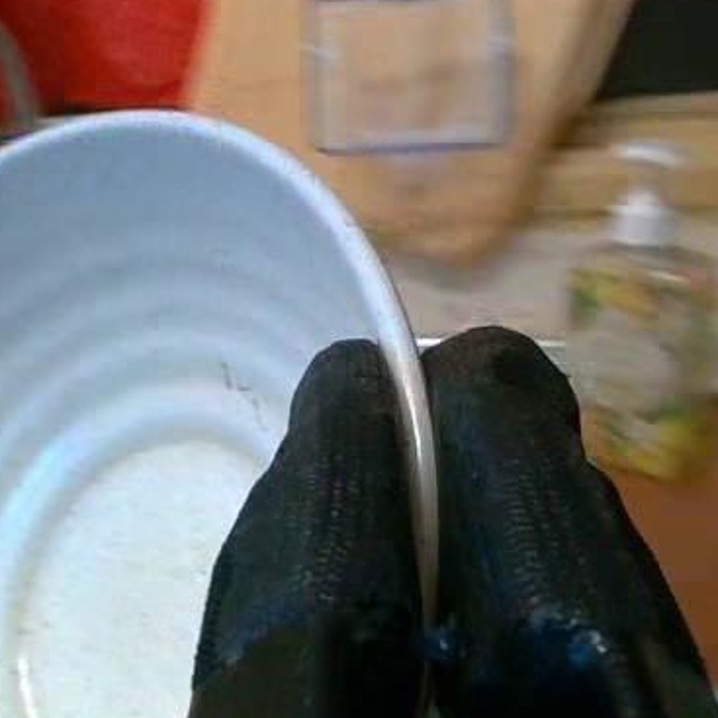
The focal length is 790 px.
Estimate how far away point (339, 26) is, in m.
0.507
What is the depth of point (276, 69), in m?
0.572
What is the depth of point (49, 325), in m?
0.169
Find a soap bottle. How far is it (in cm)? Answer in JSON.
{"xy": [644, 304], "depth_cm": 41.5}
